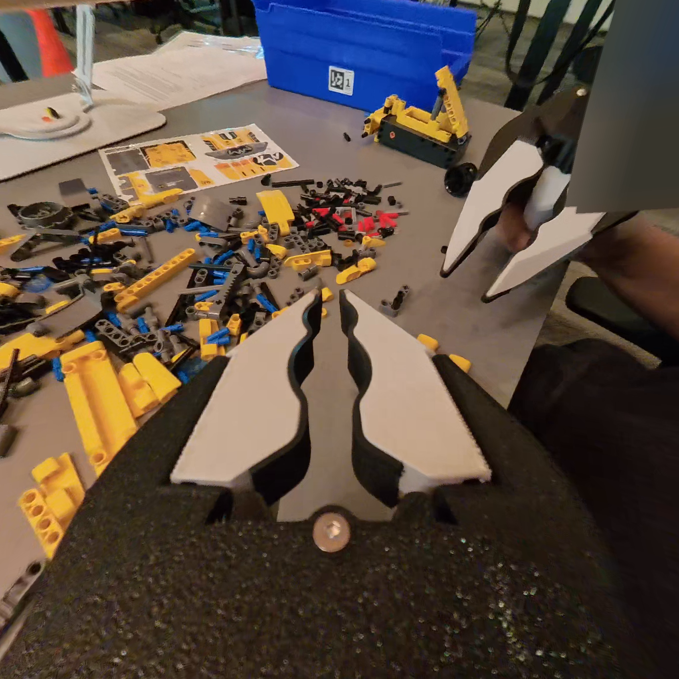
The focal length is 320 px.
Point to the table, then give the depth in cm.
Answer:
(469,316), 25.5 cm

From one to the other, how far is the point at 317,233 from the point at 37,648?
28.9cm

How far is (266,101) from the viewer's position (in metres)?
0.48

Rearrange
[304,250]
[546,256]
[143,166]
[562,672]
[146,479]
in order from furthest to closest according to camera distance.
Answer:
1. [143,166]
2. [304,250]
3. [546,256]
4. [146,479]
5. [562,672]

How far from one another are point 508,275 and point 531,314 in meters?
0.10

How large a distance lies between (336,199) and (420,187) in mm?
106

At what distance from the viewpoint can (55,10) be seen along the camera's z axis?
292.2 centimetres

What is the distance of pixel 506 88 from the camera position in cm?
278.0

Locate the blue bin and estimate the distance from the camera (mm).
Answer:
[365, 45], 414 mm

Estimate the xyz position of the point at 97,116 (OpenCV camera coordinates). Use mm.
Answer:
(-310, -288, 396)

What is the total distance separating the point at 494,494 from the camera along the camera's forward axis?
0.06m

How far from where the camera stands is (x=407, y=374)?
0.296ft

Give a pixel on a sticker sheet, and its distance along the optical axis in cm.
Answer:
(198,158), 36.3 cm

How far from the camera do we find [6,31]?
1.43 meters

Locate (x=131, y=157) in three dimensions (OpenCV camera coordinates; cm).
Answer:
(-23.5, -20.7, 35.1)

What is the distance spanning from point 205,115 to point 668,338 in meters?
0.63

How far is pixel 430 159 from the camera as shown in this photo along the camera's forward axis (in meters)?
0.39

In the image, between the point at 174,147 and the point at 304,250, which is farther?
the point at 174,147

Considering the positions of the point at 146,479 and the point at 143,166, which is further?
the point at 143,166

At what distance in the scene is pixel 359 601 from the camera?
0.152 feet
